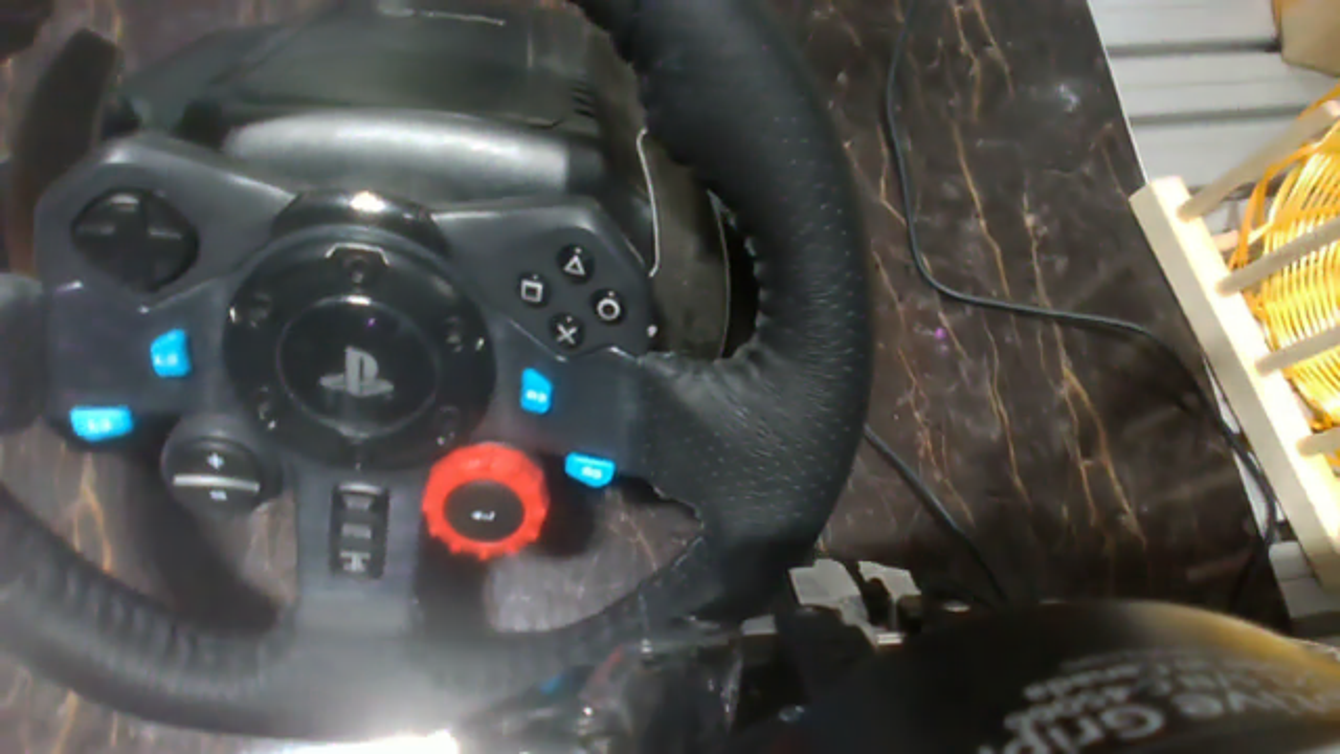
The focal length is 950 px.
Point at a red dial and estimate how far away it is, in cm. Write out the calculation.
Pixel: (486, 493)
Edge pixels: (423, 502), (547, 502)
Apparent size = 547 − 423 = 124 px
Actual size ≈ 3.5 cm
Depth = focal length × actual size ÷ apparent size = 950 × 3.5 ÷ 124 = 26.8 cm
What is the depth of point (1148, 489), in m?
0.450
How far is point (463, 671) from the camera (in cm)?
30.1
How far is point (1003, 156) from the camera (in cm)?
49.7
